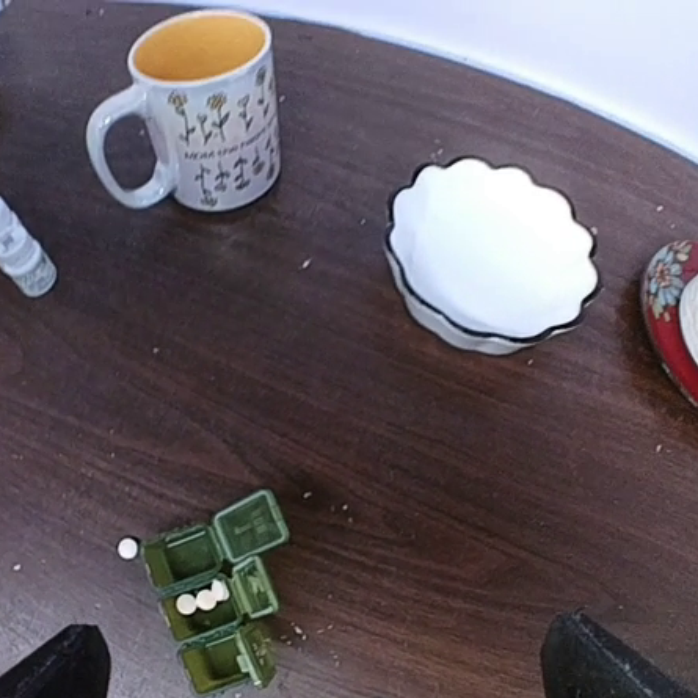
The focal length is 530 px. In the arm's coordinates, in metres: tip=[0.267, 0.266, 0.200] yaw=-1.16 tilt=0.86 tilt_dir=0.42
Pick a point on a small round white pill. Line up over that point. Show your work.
Small round white pill: pixel (129, 545)
Going straight down, the gripper lands at: (332, 628)
Offset right in the picture ~ -0.111 m
Offset up in the picture ~ 0.043 m
Picture right, in the arm's axes = (cos(yaw), sin(yaw)) = (cos(-1.16), sin(-1.16)) = (0.399, -0.917)
Picture up, in the arm's axes = (-sin(yaw), cos(yaw)) = (0.917, 0.399)
Move = offset right * picture right + offset up * picture up = -0.111 * (0.399, -0.917) + 0.043 * (0.917, 0.399) = (-0.005, 0.119) m
New position = tip + move = (0.267, 0.266) + (-0.005, 0.119) = (0.262, 0.385) m
Distance to move = sqrt((-0.005)**2 + 0.119**2) = 0.119 m
Lined up already (within 0.02 m)? 0.119 >= 0.02, so no
